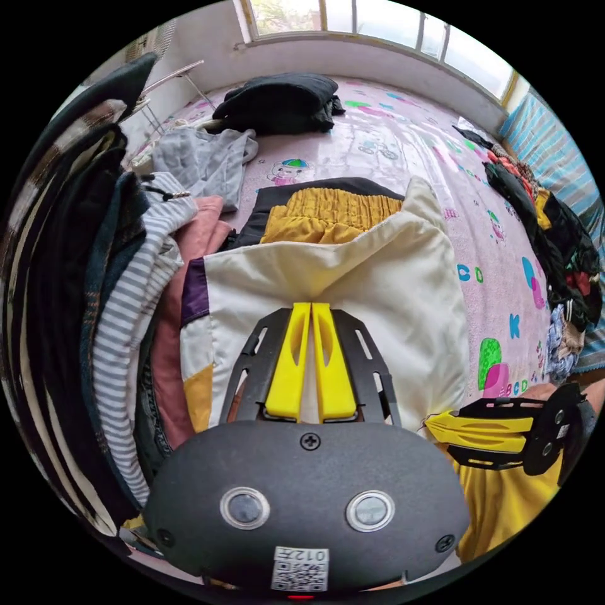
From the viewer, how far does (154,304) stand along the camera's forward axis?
18.7 centimetres

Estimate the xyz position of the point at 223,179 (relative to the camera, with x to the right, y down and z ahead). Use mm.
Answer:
(-294, -467, 500)

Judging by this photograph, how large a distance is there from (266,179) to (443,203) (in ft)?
2.353

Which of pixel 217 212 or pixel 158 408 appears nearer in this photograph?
pixel 158 408

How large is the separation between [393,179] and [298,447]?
81.1 cm

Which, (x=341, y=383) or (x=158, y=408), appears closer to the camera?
(x=341, y=383)

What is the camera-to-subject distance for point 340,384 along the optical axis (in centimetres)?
7.2

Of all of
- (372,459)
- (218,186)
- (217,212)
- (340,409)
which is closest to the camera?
(372,459)

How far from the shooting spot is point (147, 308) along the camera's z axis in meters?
0.174

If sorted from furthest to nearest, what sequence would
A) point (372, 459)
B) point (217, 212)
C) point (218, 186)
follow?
point (218, 186), point (217, 212), point (372, 459)

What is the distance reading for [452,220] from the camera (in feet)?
1.629

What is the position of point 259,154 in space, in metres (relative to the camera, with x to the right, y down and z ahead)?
(-0.201, -0.684, 0.591)

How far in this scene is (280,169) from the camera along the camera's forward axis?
567 mm

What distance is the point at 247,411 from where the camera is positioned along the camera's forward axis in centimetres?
6.0

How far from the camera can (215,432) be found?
46 millimetres

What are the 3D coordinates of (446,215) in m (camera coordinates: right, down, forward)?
(0.556, -0.366, 0.502)

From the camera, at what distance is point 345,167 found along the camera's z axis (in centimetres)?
54.6

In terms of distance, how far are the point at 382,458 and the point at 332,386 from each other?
0.036 metres

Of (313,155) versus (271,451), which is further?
(313,155)

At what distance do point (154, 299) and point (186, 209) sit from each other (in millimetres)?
152

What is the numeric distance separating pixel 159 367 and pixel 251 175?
712 millimetres

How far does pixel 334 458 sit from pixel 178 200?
1.099 feet

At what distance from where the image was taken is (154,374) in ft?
0.692
